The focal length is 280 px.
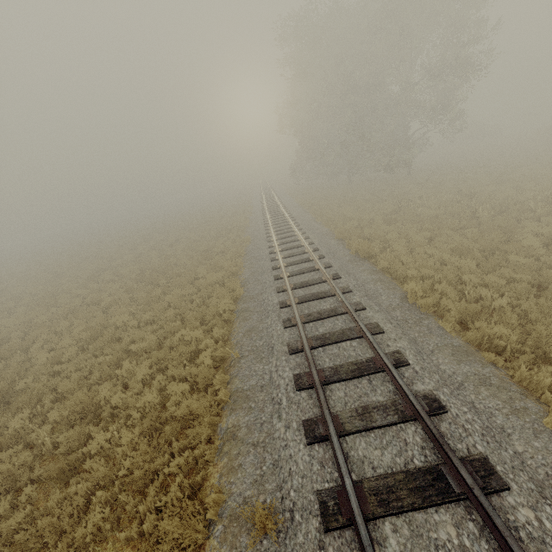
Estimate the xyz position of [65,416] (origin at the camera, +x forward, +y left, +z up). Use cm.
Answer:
(720, 550, -365)

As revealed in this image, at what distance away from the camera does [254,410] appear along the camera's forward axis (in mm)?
5895

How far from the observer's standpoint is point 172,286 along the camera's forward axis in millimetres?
15383

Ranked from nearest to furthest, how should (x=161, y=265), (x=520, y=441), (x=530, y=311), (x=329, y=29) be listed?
1. (x=520, y=441)
2. (x=530, y=311)
3. (x=161, y=265)
4. (x=329, y=29)

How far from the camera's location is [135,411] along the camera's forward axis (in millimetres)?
6855

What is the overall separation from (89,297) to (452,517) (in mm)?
17388

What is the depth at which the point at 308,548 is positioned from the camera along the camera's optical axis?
3.55m

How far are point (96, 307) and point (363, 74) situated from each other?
30043mm

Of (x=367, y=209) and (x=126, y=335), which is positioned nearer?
(x=126, y=335)

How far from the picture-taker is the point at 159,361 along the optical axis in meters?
8.70

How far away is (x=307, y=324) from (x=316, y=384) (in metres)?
2.56

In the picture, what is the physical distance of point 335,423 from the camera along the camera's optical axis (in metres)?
4.98

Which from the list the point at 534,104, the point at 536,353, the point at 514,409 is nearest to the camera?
the point at 514,409

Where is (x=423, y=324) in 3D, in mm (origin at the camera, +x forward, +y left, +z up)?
(7238, -3879, -1278)

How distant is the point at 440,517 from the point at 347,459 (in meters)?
1.32

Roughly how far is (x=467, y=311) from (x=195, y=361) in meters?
7.89

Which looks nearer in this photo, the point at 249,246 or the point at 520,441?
the point at 520,441

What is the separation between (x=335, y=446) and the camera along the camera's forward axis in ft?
14.5

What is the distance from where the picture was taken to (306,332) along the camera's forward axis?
7.77 metres

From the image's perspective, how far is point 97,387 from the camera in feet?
27.2

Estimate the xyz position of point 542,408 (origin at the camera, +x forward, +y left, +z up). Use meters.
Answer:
(4.78, -4.61, -2.29)

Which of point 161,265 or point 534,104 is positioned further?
point 534,104
